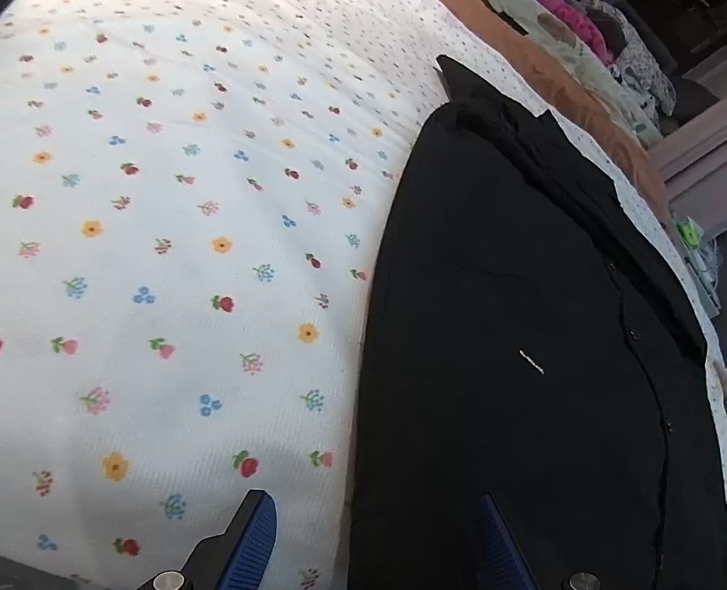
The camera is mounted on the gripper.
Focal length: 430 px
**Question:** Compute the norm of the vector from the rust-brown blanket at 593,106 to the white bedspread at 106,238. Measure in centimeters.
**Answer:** about 98.4 centimeters

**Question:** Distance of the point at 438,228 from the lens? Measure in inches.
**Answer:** about 8.6 inches

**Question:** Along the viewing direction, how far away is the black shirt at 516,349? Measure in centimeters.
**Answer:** about 19.8 centimeters

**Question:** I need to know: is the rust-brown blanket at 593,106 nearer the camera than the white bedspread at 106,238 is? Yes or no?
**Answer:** no

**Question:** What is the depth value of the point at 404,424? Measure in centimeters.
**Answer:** about 13.8 centimeters

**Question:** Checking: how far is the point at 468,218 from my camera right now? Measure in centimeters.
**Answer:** about 24.4 centimeters

